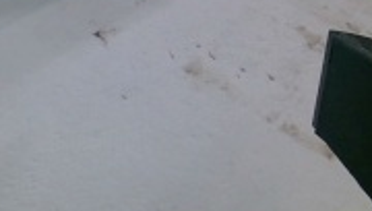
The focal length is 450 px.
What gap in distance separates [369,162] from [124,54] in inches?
5.74

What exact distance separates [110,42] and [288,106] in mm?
91

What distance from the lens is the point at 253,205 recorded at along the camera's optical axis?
17.9cm

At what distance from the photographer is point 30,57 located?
207 millimetres

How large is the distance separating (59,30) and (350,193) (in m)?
0.150

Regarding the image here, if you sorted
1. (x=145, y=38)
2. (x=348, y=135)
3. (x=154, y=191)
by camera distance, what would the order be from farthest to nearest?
(x=145, y=38), (x=154, y=191), (x=348, y=135)

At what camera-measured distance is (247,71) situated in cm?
23.0

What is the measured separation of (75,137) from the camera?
0.182 m

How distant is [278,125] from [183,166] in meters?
0.051

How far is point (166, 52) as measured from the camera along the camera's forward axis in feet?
0.748

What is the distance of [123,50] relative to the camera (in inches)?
8.76

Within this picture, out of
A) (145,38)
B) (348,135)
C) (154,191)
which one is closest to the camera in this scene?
(348,135)

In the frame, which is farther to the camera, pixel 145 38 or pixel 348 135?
pixel 145 38

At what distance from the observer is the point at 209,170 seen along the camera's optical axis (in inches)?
7.32

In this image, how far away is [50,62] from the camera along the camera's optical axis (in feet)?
0.681

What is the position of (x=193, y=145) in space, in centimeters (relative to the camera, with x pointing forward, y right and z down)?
(19.2, 0.2, 1.6)

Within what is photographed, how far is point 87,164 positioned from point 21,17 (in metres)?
0.098

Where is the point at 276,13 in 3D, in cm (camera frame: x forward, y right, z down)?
(26.9, 5.1, -5.4)

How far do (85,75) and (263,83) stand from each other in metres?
0.086

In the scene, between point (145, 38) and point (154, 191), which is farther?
point (145, 38)

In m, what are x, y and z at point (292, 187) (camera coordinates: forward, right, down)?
(0.189, 0.040, 0.031)

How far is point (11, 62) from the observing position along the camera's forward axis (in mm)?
202
